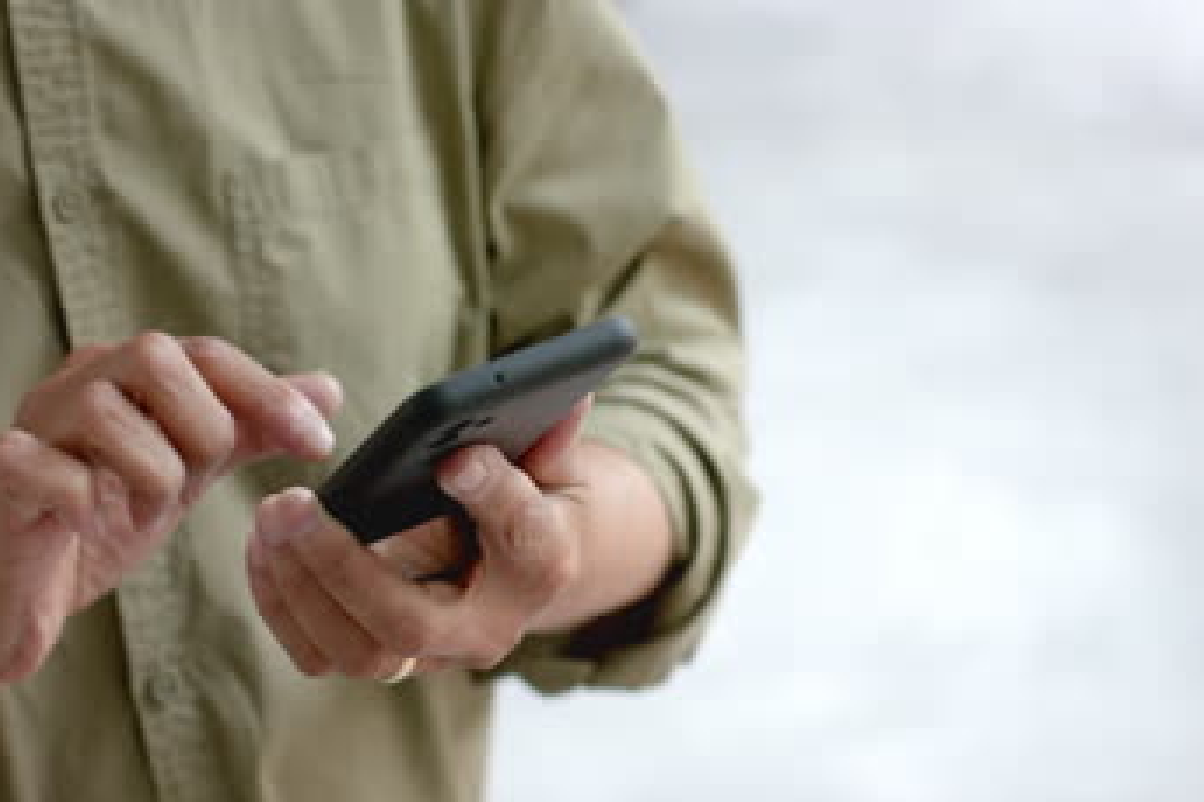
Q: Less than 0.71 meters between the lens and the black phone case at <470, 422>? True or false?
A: False.
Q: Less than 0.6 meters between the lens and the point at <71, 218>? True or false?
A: False.
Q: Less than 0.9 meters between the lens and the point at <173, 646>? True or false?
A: False.
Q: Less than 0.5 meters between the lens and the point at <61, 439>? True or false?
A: False.
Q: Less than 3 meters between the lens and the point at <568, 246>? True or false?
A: True.
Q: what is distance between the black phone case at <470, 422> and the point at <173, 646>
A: Estimated: 24.0 centimeters.
